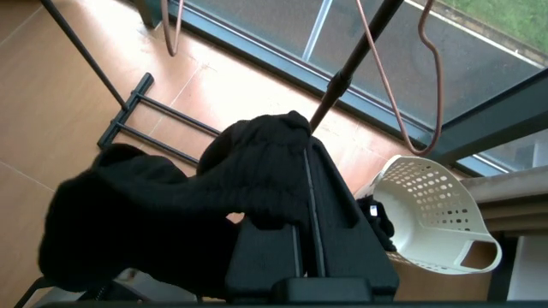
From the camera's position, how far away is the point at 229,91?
4.279 ft

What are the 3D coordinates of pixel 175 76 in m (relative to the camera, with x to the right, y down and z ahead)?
(-0.449, -0.368, 1.290)

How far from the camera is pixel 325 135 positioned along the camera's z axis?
1325mm

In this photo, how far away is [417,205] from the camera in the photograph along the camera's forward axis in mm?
1194

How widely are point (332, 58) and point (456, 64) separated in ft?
1.570

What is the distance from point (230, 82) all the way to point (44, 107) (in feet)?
2.640

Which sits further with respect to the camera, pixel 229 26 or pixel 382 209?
pixel 229 26

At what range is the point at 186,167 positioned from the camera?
1.178 metres

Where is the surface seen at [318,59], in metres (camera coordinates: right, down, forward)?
(0.213, -0.446, 1.285)

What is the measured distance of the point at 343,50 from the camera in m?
1.161

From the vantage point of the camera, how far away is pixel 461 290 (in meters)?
1.210

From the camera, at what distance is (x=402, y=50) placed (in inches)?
40.26

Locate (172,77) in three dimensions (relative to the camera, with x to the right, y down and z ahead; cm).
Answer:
(-46.4, -36.3, 128.5)

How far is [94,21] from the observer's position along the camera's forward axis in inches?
51.56

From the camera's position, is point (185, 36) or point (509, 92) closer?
point (509, 92)

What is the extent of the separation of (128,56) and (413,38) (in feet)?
3.962

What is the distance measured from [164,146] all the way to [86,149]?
0.321 metres

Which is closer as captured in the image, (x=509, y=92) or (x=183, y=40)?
(x=509, y=92)

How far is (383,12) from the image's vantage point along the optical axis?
318 mm

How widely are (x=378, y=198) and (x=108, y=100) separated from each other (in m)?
1.277

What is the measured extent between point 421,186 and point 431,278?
42.6 cm
